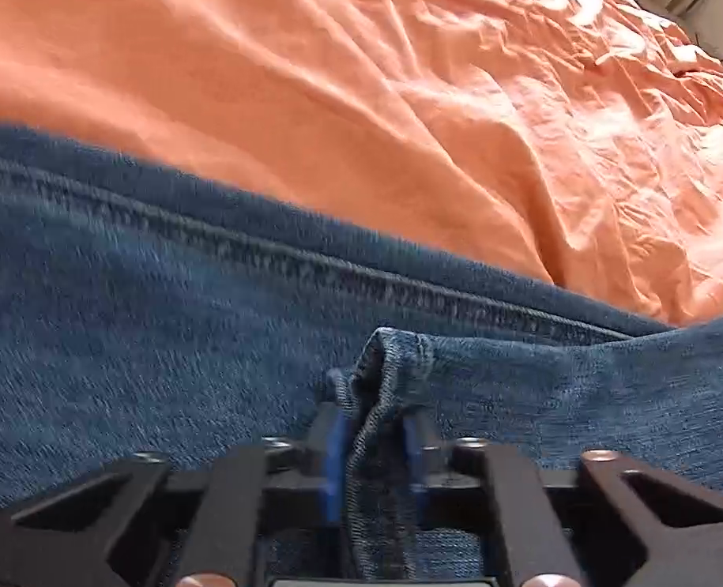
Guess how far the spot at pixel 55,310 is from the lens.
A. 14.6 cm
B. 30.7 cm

A

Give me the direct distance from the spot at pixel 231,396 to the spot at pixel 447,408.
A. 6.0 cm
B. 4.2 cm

A

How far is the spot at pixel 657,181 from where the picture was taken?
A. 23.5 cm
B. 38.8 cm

B

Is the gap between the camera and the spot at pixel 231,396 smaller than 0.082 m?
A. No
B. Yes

A

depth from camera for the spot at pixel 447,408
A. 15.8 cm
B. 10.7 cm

A

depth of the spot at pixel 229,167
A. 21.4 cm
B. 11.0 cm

A

